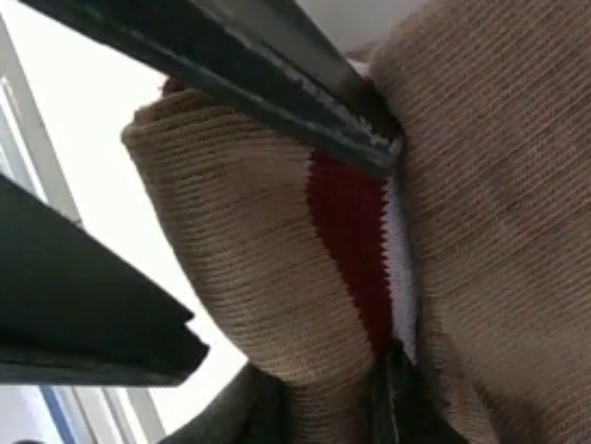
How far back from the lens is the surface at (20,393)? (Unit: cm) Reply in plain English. The image puts the surface at (20,393) at a depth of 35.6cm.
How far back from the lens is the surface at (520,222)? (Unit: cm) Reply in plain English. The image puts the surface at (520,222) at a depth of 11.1cm.
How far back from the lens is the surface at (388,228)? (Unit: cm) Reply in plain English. The image puts the surface at (388,228) at a depth of 12.6cm.
